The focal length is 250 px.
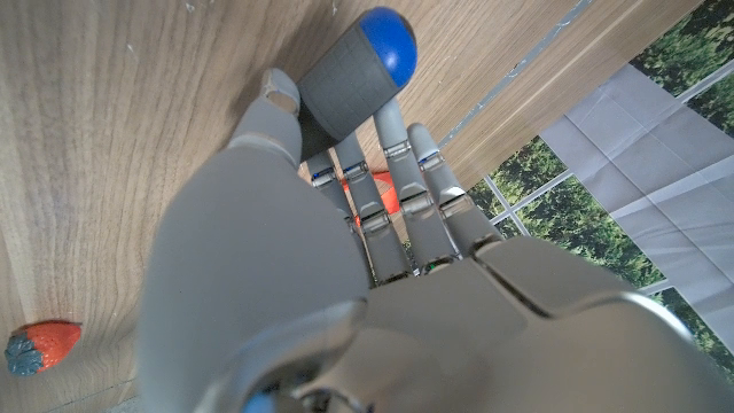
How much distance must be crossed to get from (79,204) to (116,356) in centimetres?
39.2

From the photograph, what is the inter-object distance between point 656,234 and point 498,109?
0.31m

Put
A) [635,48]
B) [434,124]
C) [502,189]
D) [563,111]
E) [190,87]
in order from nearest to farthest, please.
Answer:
[190,87], [434,124], [635,48], [563,111], [502,189]

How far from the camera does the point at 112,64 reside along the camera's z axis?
124mm

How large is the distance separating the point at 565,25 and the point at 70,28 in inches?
14.97

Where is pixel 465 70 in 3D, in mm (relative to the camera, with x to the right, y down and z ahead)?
(100, -126, 246)

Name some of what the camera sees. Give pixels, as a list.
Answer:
- ball [40, 345]

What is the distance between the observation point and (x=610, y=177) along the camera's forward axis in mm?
424

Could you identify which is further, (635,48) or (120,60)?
(635,48)

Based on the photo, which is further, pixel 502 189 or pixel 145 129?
pixel 502 189

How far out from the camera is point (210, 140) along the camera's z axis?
0.593ft

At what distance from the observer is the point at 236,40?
0.14 m

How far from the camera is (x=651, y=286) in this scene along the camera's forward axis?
0.39 metres

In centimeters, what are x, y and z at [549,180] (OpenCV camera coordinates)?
(35.4, -5.6, 47.9)

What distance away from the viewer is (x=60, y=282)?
22.5 centimetres

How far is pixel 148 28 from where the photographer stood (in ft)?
0.39

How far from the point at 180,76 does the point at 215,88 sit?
0.058 ft

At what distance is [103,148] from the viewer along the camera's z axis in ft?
0.50
